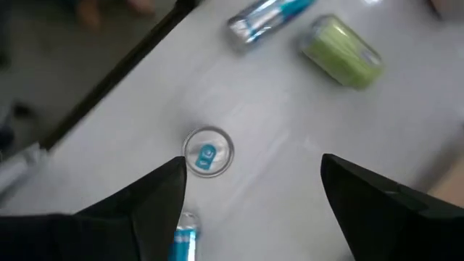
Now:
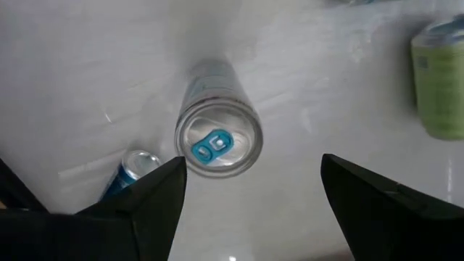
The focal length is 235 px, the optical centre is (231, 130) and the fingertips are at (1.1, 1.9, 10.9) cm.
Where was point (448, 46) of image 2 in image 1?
[317, 38]
